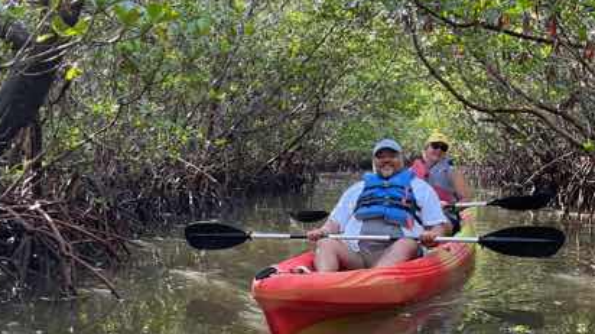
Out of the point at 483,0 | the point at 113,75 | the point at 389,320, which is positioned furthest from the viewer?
the point at 113,75

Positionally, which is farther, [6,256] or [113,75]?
[113,75]

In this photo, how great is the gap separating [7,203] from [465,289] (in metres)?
3.57

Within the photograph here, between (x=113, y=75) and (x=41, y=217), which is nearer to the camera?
(x=41, y=217)

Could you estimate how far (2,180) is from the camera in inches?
259

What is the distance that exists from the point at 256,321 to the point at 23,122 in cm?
193

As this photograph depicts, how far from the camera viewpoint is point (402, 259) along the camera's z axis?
5463mm

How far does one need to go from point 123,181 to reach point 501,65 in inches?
205

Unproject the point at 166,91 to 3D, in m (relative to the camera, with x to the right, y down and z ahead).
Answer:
(-1.56, -0.89, 9.67)

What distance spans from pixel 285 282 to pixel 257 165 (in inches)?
442

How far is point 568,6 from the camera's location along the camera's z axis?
5051mm

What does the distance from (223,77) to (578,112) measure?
489cm

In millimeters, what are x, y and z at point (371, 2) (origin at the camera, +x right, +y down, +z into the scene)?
(687, -1522, 7549)

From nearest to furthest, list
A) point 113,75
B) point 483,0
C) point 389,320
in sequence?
point 483,0 < point 389,320 < point 113,75

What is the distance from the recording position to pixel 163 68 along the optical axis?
8170mm

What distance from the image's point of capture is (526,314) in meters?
5.57

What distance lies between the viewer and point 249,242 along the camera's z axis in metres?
8.78

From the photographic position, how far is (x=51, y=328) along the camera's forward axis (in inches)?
188

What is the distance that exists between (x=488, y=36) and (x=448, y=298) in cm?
252

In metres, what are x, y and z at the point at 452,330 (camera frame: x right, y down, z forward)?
(0.96, 1.01, 5.08)

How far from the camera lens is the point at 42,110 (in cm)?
737

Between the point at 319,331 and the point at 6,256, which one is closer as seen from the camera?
the point at 319,331

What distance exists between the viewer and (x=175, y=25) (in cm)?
395
